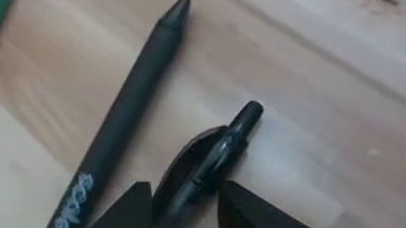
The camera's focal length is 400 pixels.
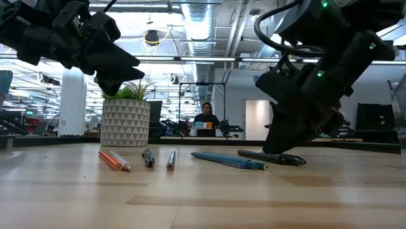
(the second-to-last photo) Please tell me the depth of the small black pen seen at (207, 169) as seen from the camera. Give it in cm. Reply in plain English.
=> 11.2 centimetres from the camera.
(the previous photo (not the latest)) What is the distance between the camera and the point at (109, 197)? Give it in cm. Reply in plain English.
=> 11.9 centimetres or so.
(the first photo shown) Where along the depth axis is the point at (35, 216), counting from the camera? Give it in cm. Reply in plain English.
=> It's 12.0 centimetres away.
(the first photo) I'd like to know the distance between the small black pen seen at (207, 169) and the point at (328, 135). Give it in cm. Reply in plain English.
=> roughly 3.6 centimetres
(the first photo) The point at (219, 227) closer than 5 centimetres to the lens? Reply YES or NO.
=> NO
